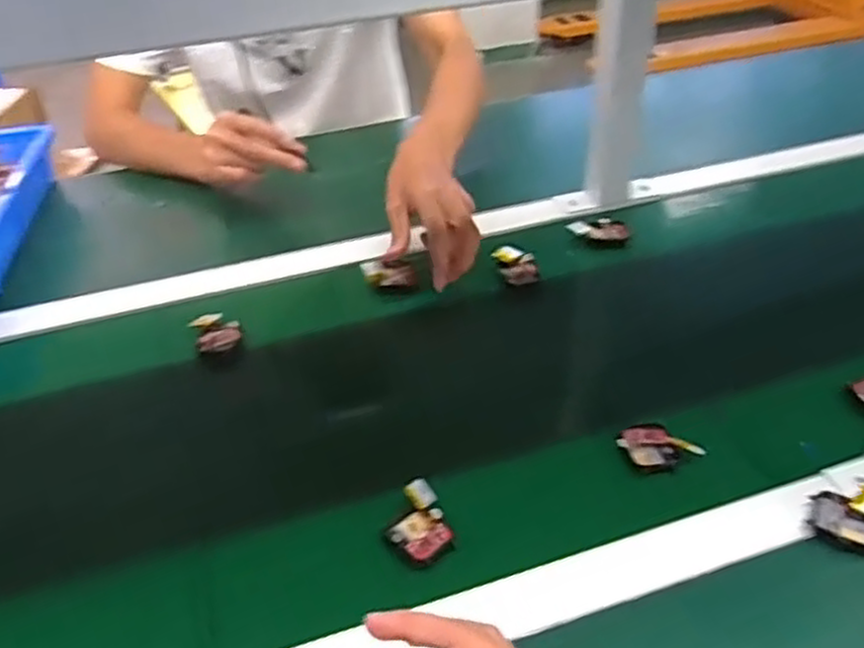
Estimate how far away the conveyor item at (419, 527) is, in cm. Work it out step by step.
Endpoints: (403, 488), (451, 547)
Actual size ≈ 5.3 cm
Size in pixels = √((451 − 403)² + (547 − 488)²) = 76 px
Focal length ≈ 770 px
Depth = focal length × actual size / size in pixels = 770 × 5.3 / 76 = 53.7 cm
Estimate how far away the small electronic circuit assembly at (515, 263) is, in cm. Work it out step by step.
Endpoints: (491, 253), (539, 279)
Actual size ≈ 5.5 cm
Size in pixels = √((539 − 491)² + (279 − 253)²) = 55 px
Depth = focal length × actual size / size in pixels = 770 × 5.5 / 55 = 77.0 cm
